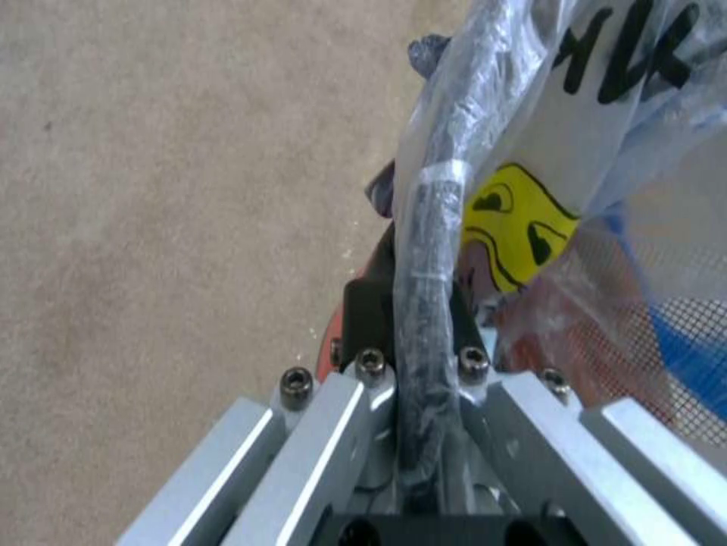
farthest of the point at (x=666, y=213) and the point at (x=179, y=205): The point at (x=179, y=205).
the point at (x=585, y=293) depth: 8.6 inches.
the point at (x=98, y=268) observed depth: 16.8 inches.
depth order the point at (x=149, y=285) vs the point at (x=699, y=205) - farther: The point at (x=149, y=285).
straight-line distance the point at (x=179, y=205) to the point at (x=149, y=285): 3.5 inches.
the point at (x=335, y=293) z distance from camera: 20.4 inches.
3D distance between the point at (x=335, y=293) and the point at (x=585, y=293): 13.6 inches.
